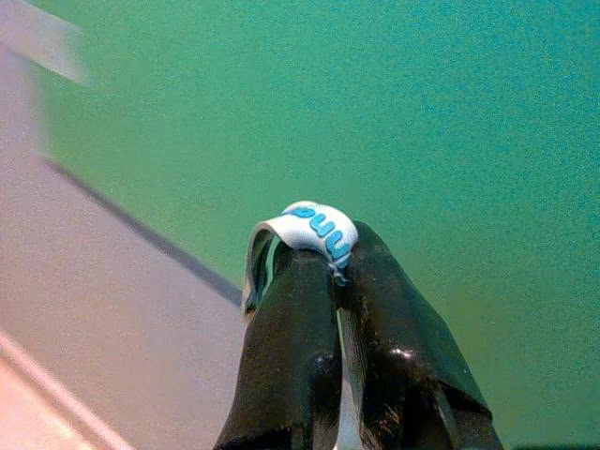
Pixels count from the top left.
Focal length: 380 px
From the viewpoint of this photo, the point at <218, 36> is 20.4 cm away.
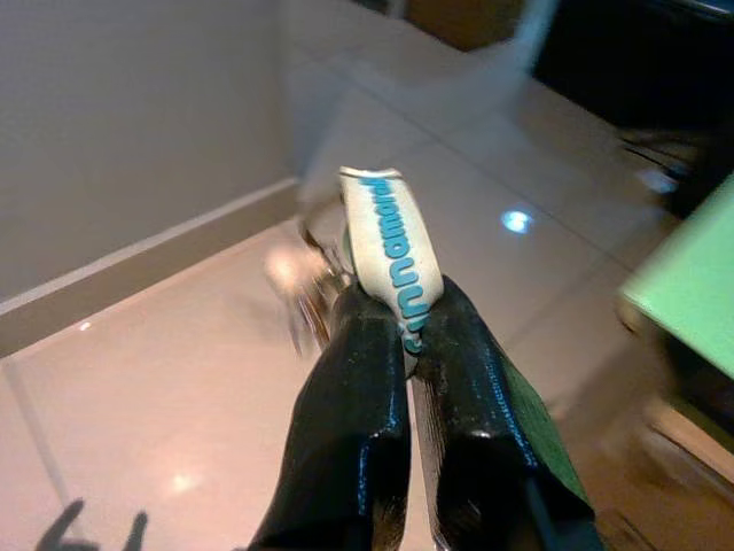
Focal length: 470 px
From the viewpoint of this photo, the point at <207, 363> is 79.7 cm away.
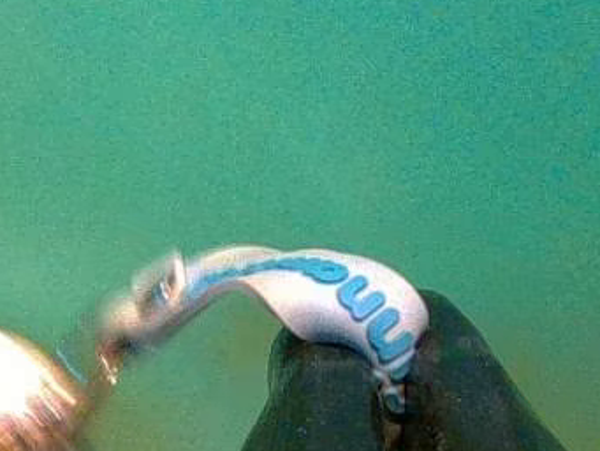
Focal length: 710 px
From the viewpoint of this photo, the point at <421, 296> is 9.2 cm away.
